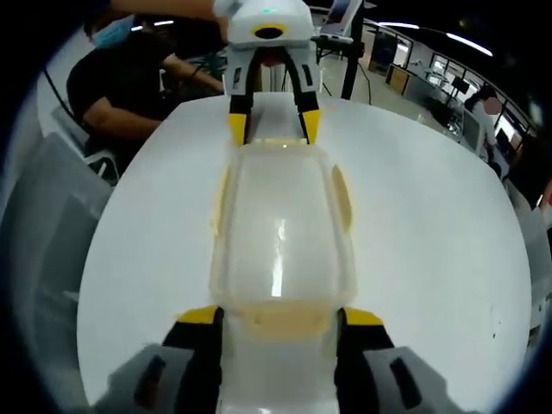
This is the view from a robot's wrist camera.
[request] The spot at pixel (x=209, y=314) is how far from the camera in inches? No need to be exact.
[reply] 4
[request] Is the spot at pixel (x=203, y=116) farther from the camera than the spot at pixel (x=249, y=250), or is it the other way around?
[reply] spot at pixel (x=203, y=116)
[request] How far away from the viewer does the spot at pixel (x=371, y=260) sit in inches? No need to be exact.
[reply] 6
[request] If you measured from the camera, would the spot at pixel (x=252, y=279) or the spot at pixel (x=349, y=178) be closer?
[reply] spot at pixel (x=252, y=279)
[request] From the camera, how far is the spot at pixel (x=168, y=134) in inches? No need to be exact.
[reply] 10
